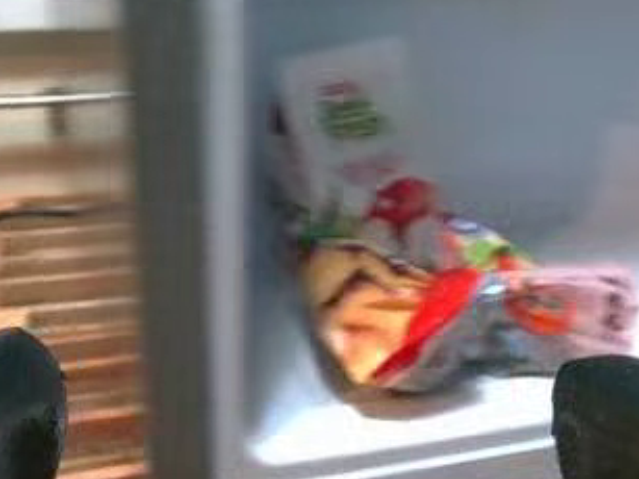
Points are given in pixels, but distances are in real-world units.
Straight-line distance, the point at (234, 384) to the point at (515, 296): 12.8 centimeters.
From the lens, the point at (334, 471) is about 30.4 centimeters away.
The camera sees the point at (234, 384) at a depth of 27.5 centimeters.
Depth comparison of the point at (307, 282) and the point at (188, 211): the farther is the point at (307, 282).
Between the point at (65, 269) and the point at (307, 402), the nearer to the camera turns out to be the point at (307, 402).
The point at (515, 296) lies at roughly 34.4 centimeters from the camera.
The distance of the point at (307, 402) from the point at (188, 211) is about 11.6 centimeters.
